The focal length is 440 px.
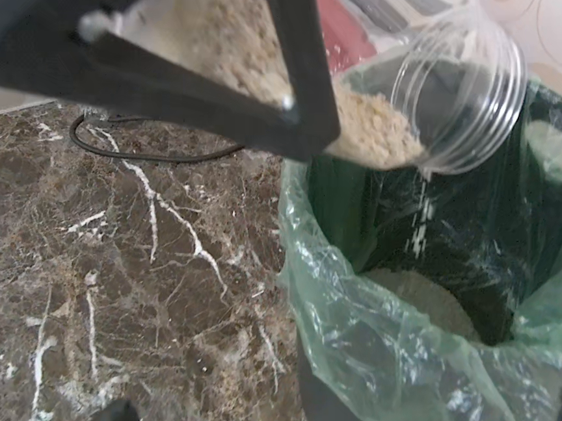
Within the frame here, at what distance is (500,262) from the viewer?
349mm

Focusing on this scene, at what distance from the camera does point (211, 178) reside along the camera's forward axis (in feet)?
1.826

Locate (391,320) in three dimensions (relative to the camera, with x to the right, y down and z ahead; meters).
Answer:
(0.041, 0.037, 0.159)

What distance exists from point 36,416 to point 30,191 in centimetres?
24.4

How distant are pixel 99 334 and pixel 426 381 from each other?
36.2 cm

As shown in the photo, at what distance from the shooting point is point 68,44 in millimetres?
79

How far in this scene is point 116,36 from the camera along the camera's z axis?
8.8 centimetres

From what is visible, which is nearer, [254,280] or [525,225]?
[525,225]

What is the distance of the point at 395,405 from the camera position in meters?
0.166

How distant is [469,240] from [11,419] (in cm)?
39.7

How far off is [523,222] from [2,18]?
32.8cm

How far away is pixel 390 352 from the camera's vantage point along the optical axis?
0.162m

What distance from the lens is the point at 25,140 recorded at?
59.9 centimetres

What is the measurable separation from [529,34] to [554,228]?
0.307 metres

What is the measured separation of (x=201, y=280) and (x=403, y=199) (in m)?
0.225

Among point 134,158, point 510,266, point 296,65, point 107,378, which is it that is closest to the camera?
point 296,65

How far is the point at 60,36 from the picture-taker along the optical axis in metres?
0.078

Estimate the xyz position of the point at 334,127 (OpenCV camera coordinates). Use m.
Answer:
(0.015, -0.022, 0.120)

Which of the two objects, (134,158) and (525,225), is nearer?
(525,225)

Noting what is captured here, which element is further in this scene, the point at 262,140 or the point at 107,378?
the point at 107,378

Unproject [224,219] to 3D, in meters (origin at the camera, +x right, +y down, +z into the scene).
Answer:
(-0.061, 0.008, 0.517)

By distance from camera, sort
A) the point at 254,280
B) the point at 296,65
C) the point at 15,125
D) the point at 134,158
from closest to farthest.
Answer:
1. the point at 296,65
2. the point at 254,280
3. the point at 134,158
4. the point at 15,125

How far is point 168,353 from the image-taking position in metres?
0.425
